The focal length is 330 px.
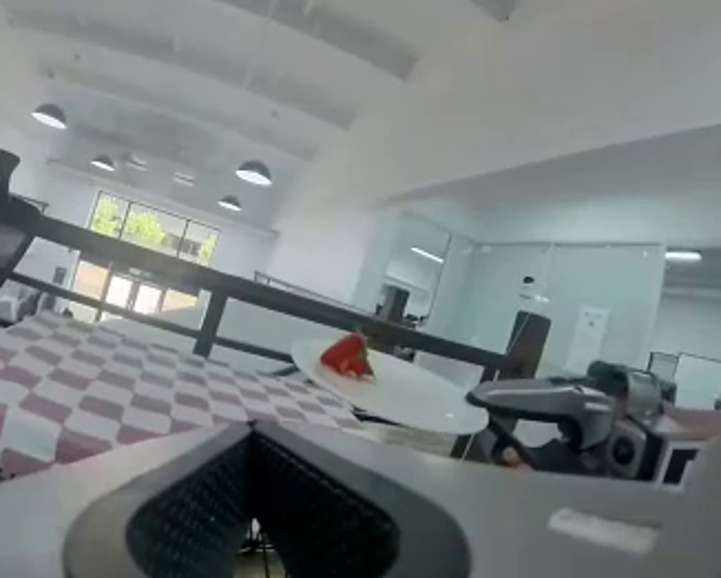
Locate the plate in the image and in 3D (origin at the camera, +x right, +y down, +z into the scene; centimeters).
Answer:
[419, 395], at (4.6, 7.9, 26.0)

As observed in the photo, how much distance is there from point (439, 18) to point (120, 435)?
3934mm

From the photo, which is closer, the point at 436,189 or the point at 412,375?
the point at 412,375

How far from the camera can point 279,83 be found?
13.306ft

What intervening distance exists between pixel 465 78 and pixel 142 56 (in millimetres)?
4071

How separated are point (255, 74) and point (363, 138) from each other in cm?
174.0

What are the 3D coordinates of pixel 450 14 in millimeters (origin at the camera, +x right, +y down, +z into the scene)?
(1035, -2526, 2751)

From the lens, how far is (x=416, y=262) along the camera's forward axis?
5024 mm

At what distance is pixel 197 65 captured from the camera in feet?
11.995

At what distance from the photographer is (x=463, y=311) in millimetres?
5093

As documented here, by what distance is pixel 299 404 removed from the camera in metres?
1.001

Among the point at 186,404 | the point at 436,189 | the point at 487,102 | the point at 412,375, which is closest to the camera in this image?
the point at 412,375

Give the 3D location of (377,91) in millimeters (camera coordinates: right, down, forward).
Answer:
(345, -2559, 4141)

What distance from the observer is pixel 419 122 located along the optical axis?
3.447 metres

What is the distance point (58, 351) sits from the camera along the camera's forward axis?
0.591 m

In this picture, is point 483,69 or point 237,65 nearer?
point 483,69

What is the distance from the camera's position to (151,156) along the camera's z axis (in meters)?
5.182

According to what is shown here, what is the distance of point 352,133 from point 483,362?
3.988 meters
